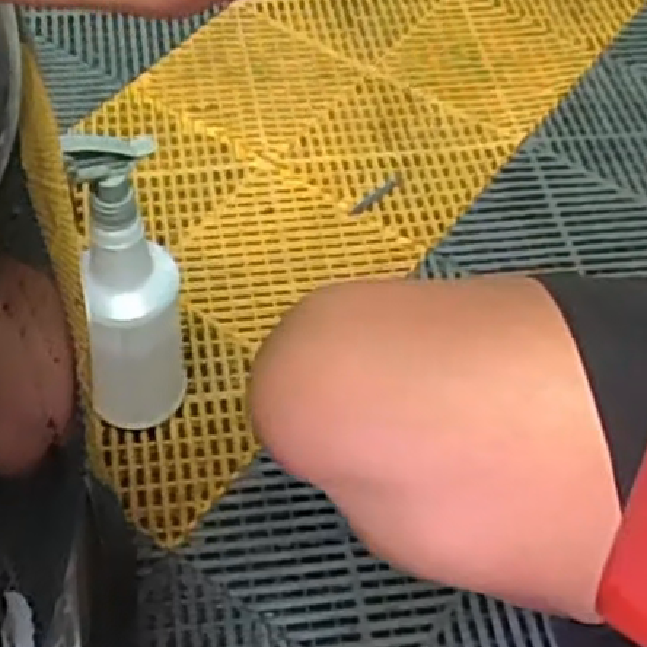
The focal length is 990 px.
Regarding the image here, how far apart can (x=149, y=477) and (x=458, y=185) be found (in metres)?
0.451

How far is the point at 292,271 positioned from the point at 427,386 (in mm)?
484

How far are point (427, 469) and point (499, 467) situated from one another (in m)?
0.033

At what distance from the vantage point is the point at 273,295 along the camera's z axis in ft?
3.077

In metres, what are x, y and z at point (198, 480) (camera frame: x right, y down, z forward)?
(-0.103, 0.129, 0.809)

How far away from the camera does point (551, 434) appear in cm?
46.2

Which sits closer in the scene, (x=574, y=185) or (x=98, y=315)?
(x=98, y=315)

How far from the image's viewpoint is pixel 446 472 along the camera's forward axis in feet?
1.555

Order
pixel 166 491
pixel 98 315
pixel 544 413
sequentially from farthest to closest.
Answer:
pixel 166 491 → pixel 98 315 → pixel 544 413

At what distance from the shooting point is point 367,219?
998mm

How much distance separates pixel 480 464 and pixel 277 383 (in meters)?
0.107

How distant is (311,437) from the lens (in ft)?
1.617

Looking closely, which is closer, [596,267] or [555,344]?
[555,344]

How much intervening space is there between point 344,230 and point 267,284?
0.103m

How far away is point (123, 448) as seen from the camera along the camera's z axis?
2.711 feet

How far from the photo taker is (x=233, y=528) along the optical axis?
2.578 ft

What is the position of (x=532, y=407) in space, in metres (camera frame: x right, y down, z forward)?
(0.096, 0.039, 0.467)

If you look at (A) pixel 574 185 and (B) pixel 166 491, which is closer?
(B) pixel 166 491

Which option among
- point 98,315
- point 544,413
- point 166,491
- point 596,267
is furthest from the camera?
point 596,267

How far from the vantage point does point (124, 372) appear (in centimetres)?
76.3

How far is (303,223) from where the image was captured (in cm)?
98.5

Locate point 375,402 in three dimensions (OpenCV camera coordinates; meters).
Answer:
(0.025, 0.039, 0.485)

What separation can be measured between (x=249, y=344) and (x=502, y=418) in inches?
18.07
